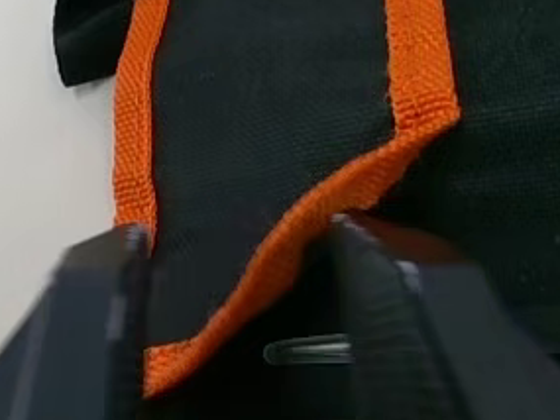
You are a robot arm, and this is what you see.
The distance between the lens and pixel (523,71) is 12 cm.
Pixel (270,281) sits 11 cm from the camera.
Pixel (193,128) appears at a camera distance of 15 cm.
